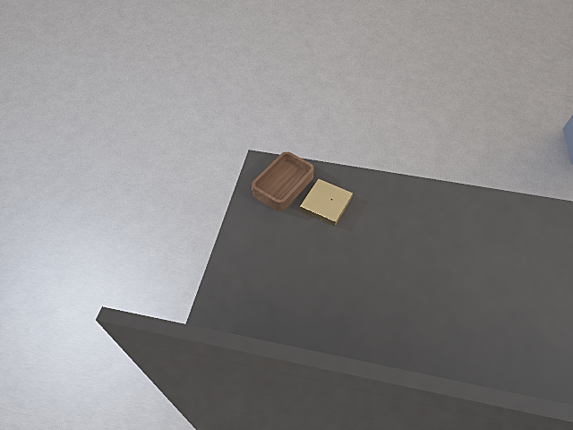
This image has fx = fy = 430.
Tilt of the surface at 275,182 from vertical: 90°
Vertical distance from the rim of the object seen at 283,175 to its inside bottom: 3.0 centimetres
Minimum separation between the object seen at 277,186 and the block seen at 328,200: 2.0 centimetres
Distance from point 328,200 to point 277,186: 14.3 centimetres
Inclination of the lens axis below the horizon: 54°
